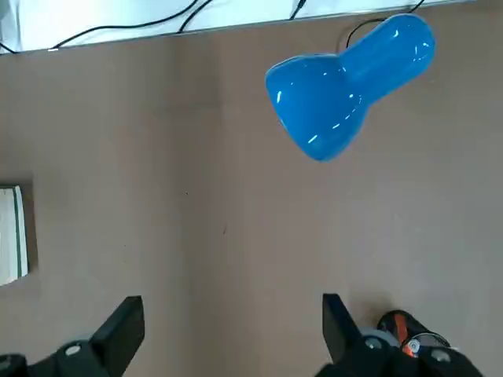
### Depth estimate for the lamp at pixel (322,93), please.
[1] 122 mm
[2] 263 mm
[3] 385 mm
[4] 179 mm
[2] 263 mm

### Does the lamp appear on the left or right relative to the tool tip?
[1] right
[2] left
[1] right

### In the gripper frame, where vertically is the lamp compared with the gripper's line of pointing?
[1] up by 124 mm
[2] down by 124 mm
[1] up by 124 mm

